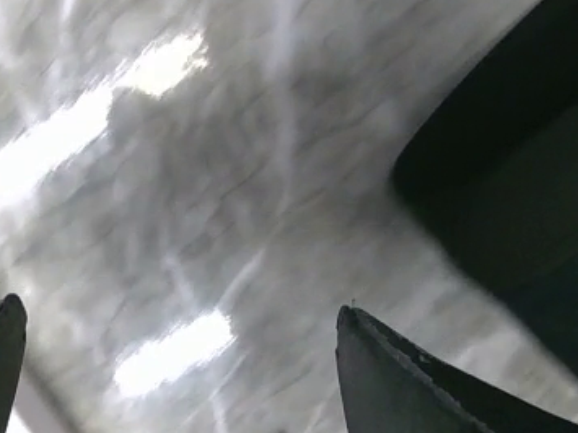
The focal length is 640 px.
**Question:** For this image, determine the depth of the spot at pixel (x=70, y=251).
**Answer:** 178 mm.

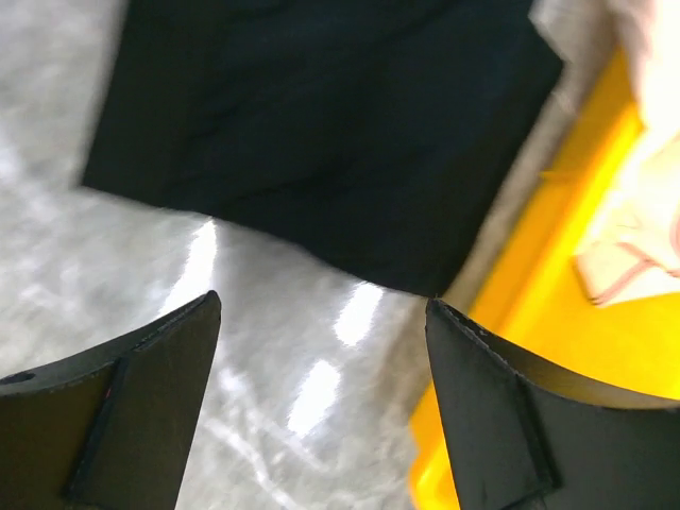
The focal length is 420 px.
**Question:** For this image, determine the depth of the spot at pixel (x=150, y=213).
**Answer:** 221 mm.

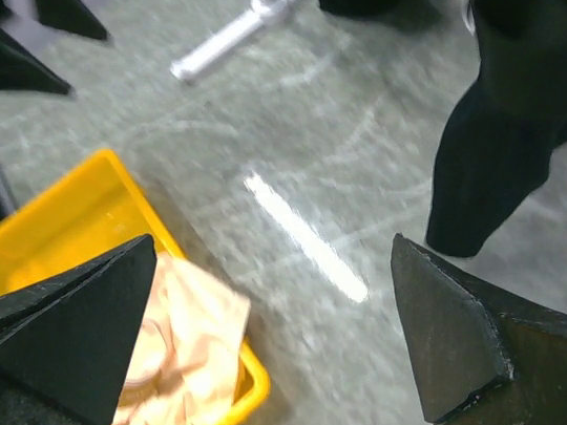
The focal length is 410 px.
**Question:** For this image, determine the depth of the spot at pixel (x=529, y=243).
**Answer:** 419 mm.

